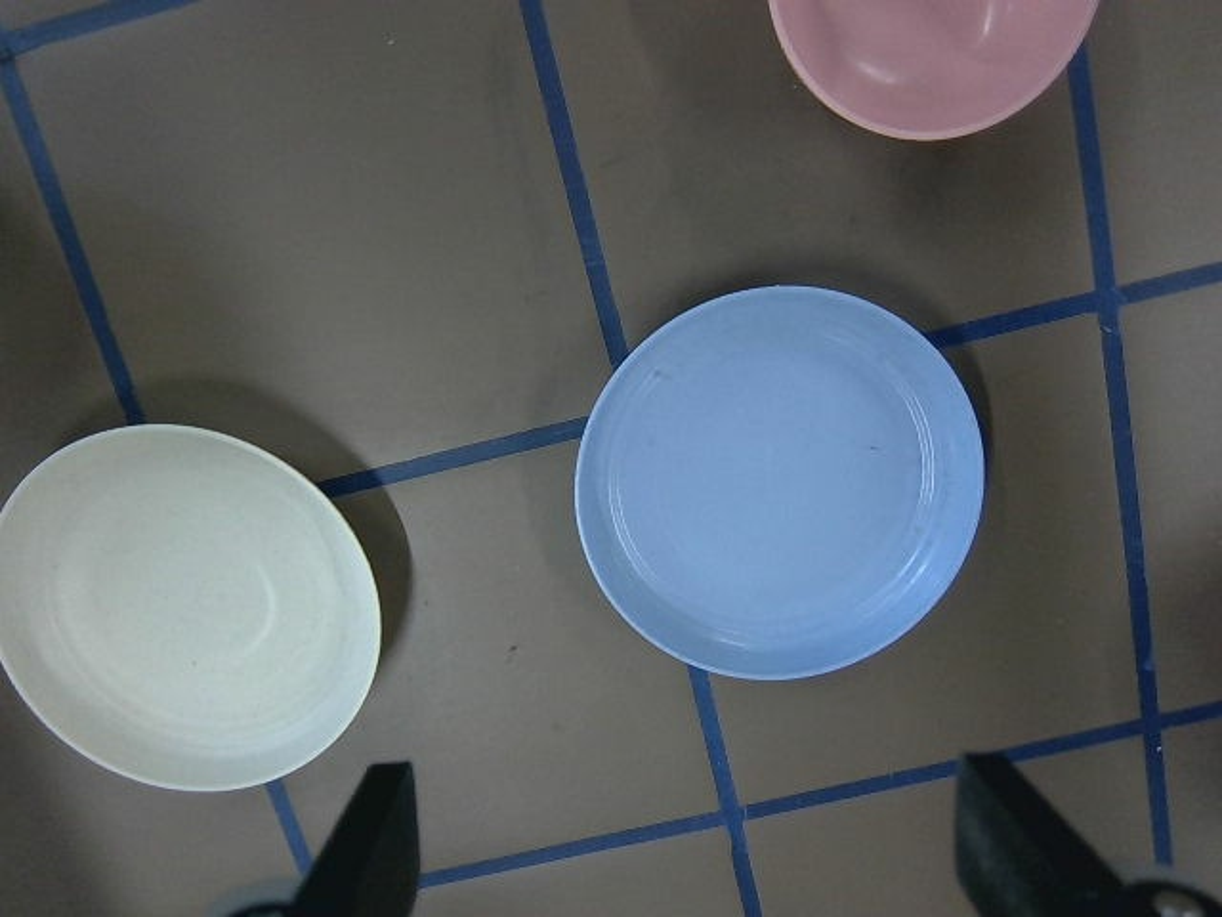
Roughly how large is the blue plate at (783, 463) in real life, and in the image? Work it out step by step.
Real size ≈ 20.3 cm
Opposite edges: (575, 482), (982, 482)
Apparent size = 982 − 575 = 407 px
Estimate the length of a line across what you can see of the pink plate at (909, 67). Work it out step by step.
Real size ≈ 11.2 cm
Opposite edges: (795, 69), (1062, 69)
Apparent size = 1062 − 795 = 267 px
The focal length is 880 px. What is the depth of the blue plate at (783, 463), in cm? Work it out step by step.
Distance = focal length × real size ÷ apparent size = 880 × 20.3 ÷ 407 = 43.9 cm
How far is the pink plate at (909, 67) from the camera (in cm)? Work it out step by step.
Distance = focal length × real size ÷ apparent size = 880 × 11.2 ÷ 267 = 36.9 cm
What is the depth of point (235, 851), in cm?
51.0
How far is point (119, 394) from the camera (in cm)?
44.9
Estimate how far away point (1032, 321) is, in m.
0.44
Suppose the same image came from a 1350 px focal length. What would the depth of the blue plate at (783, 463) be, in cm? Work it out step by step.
Distance = focal length × real size ÷ apparent size = 1350 × 20.3 ÷ 407 = 67.3 cm
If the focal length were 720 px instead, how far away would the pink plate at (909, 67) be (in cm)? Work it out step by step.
Distance = focal length × real size ÷ apparent size = 720 × 11.2 ÷ 267 = 30.2 cm
